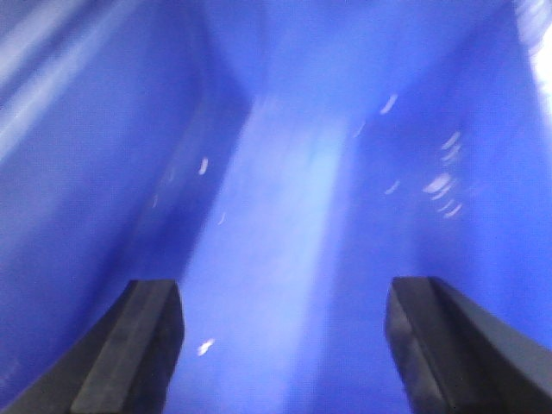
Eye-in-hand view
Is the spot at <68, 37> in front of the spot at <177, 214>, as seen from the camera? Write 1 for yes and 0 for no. 1
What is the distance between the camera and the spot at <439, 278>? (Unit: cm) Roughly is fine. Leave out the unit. 38
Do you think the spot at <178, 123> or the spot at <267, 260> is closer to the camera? spot at <267, 260>
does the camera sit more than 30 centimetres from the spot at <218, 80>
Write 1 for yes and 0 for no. 1
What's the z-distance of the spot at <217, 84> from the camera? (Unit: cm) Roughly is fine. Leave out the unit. 53
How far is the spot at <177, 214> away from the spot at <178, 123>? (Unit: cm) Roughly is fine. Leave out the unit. 11
